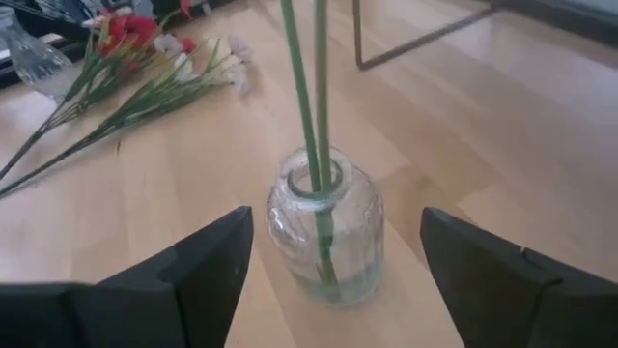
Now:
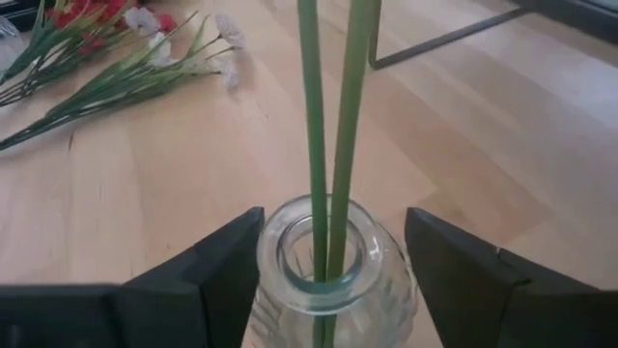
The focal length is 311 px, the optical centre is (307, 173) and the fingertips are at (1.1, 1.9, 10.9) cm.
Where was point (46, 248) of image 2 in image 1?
[109, 227]
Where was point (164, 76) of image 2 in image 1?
[188, 89]
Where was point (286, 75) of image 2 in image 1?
[285, 81]
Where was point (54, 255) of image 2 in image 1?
[115, 231]
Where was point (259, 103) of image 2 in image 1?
[266, 106]
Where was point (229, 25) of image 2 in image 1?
[239, 43]
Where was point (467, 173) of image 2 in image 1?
[436, 149]
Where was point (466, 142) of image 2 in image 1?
[438, 125]
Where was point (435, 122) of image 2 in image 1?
[412, 110]
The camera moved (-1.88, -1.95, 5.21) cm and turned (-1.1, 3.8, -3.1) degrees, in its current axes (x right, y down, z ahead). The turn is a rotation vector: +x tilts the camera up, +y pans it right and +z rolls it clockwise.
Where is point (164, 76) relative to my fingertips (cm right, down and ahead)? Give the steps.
Same point in image 1: (188, 89)
Lens distortion: small
With the camera's turn undone = (188, 89) rotated by (1.1, -3.8, 3.1) degrees = (168, 73)
Parallax in x = 168 - 164 = 4 px, too small to triangulate
Depth: about 29.9 cm
Right of the camera: about -13.9 cm
Down from the camera: about -9.4 cm
Offset = (right, down, depth) - fingertips = (-13.9, -9.4, 29.9) - (1.1, 1.9, 10.9) = (-15.0, -11.3, 19.0) cm
If I closed now, would that point be between the fingertips? no
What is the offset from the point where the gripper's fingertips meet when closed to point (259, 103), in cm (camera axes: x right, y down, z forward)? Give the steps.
Same point in image 1: (266, 106)
Lens distortion: small
With the camera's turn undone = (266, 106) rotated by (1.1, -3.8, 3.1) degrees = (249, 96)
Parallax in x = 249 - 259 = -10 px
Pixels from centre = 249 - 307 = -58 px
Depth = (focal length * move right - pixels from centre * move ahead) / parallax = (311 * (-1.88) - (-58) * 5.21) / (-10) = (-584.68 - (-302.18)) / (-10) = -282.5 / (-10) = 28.2 cm
Right of the camera = (x - centre x) * depth / focal length = (259 - 307) * 28.2 / 311 = -4.4 cm
Down from the camera = (y - centre y) * depth / focal length = (103 - 173) * 28.2 / 311 = -6.3 cm
Offset = (right, down, depth) - fingertips = (-4.4, -6.3, 28.2) - (1.1, 1.9, 10.9) = (-5.5, -8.2, 17.3) cm
If I closed now, would that point be between the fingertips? no
